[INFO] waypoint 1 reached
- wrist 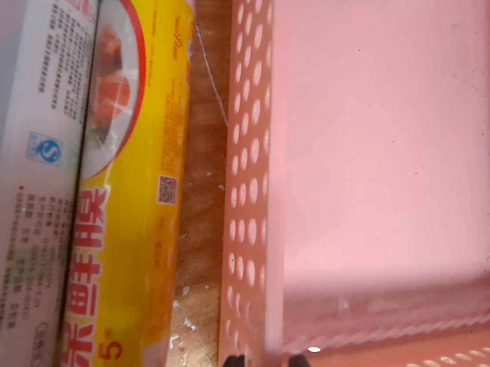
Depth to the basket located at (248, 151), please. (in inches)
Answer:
4.7
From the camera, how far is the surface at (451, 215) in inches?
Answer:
8.4
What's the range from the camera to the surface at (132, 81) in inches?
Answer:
4.6
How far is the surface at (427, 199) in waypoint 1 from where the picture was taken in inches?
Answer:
8.2
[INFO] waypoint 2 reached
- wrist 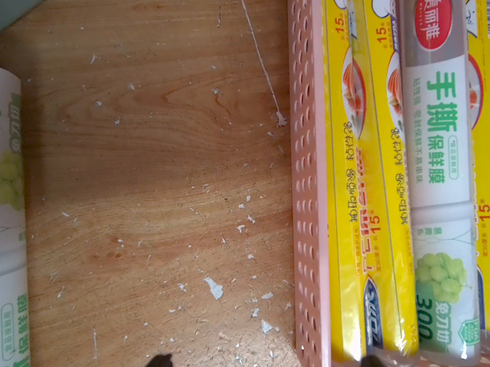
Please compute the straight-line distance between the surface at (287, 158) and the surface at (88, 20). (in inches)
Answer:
7.2
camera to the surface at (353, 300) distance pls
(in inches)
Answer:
8.2
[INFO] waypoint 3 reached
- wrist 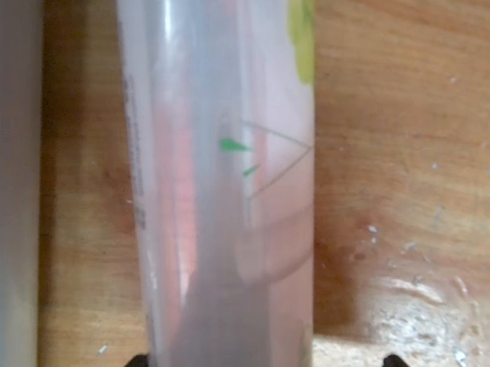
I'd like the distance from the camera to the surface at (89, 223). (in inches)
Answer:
4.7
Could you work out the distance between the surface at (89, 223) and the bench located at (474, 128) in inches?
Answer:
5.6
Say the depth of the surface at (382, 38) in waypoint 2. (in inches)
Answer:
8.9
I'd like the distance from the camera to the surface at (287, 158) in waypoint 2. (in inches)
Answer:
9.9
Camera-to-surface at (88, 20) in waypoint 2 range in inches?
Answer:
9.4
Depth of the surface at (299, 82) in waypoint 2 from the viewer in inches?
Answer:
8.7
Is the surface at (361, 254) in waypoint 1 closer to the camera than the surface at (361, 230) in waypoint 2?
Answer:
Yes
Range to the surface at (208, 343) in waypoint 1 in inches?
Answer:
6.0
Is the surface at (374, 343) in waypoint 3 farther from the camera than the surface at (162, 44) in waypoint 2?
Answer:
No
